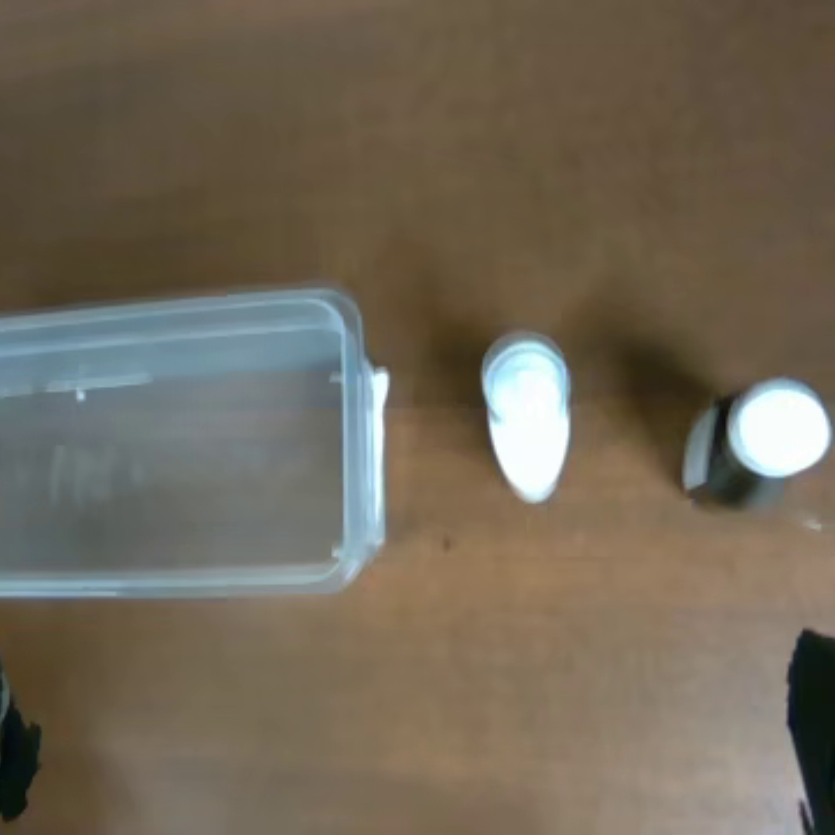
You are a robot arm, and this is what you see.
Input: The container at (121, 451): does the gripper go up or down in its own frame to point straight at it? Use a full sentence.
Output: In gripper coordinates, pointing straight at the container at (121, 451) requires the gripper to move down.
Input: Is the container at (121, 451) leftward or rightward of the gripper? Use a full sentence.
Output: To bring the tool in line with the container at (121, 451), nudge it left.
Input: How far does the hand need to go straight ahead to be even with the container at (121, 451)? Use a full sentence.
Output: Moving straight along its axis, the tool tip reaches the level of the container at (121, 451) after 33.4 cm.
